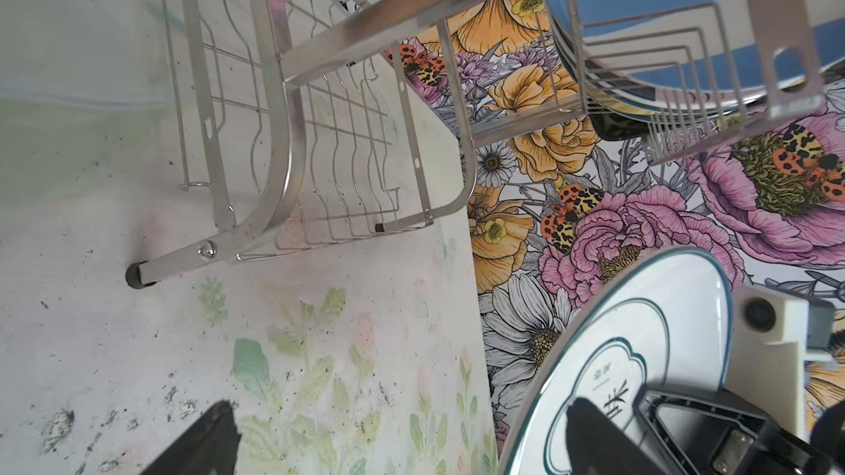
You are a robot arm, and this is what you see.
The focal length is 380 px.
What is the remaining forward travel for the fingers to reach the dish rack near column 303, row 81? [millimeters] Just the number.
122
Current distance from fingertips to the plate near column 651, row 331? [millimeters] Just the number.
182
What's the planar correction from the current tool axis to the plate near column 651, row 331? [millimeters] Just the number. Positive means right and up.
[138, -65]
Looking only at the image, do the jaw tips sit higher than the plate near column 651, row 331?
no
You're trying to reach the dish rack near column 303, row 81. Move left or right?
left
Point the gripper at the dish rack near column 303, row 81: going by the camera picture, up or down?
up
